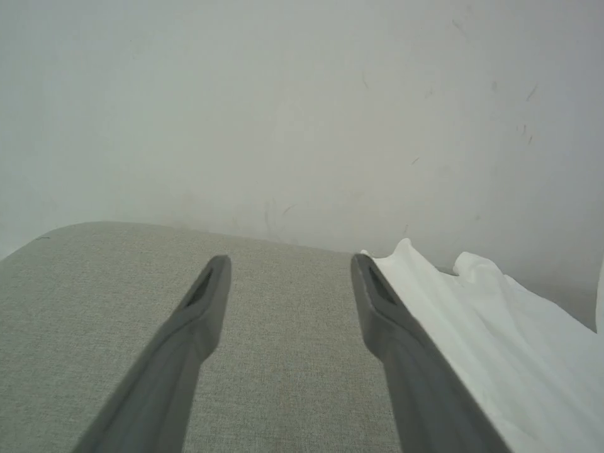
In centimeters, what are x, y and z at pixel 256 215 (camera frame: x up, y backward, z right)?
(2.0, -57.8, -8.6)

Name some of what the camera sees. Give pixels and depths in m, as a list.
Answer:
- garment (531, 352): 0.282 m

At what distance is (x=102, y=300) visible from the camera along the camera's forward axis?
0.953 feet

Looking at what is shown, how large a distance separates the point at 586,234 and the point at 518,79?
361 millimetres

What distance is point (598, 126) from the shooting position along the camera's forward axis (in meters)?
0.501

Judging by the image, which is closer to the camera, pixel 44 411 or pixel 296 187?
pixel 44 411

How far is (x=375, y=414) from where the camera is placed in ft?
0.715

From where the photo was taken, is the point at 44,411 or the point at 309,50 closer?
the point at 44,411

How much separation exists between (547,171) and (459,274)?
31.5cm

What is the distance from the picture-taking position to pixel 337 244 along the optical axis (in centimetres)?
60.6

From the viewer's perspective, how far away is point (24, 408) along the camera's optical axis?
19.9 cm

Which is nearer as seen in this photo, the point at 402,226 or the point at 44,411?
the point at 44,411

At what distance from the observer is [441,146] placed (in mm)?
519

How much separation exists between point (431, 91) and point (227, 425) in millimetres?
507

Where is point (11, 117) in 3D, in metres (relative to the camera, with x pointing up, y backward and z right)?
(0.184, -0.496, -0.490)

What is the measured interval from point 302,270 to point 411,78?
345 millimetres

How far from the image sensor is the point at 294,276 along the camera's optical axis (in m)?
0.349

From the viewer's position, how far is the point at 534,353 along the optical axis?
0.281 m
